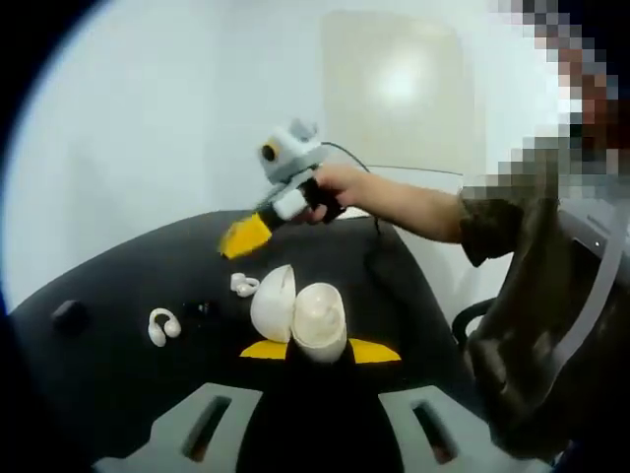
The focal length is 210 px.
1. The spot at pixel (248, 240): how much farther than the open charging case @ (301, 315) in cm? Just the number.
9
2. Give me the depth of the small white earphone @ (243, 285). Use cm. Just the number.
18
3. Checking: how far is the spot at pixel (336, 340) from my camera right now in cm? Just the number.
9
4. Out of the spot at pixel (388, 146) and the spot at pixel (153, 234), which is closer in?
spot at pixel (153, 234)
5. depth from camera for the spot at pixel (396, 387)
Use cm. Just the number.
6
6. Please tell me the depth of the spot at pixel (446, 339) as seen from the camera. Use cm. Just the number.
12
